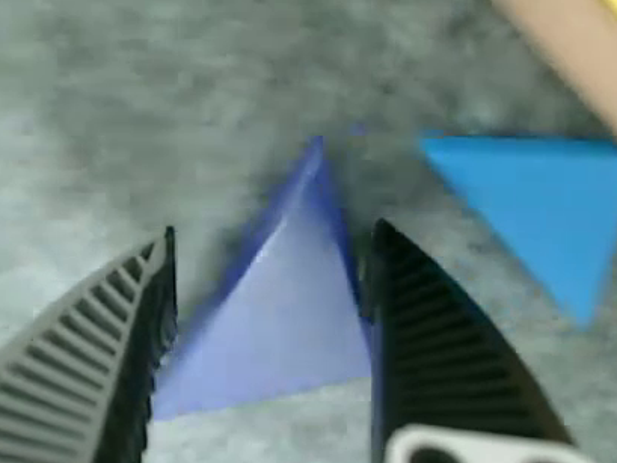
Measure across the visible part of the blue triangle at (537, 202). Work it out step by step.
True size ~ 2.3 cm
Endpoints: (499, 238), (604, 141)
Size in the image = sqrt((604 - 499)**2 + (238 - 141)**2) = 143 px
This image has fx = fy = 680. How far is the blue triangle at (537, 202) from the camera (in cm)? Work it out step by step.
Depth = focal length * true size / size in the image = 680 * 2.3 / 143 = 10.9 cm
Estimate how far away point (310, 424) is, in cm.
13.4
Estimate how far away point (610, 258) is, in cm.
11.9
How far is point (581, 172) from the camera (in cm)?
11.1
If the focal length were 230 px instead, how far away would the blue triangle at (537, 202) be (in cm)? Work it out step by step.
Depth = focal length * true size / size in the image = 230 * 2.3 / 143 = 3.7 cm
